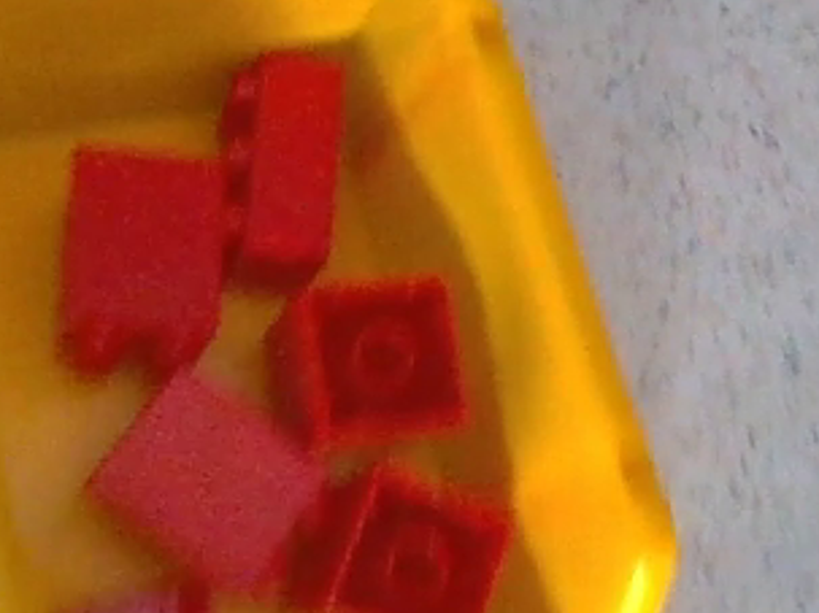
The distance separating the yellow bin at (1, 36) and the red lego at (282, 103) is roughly 6.1 cm.
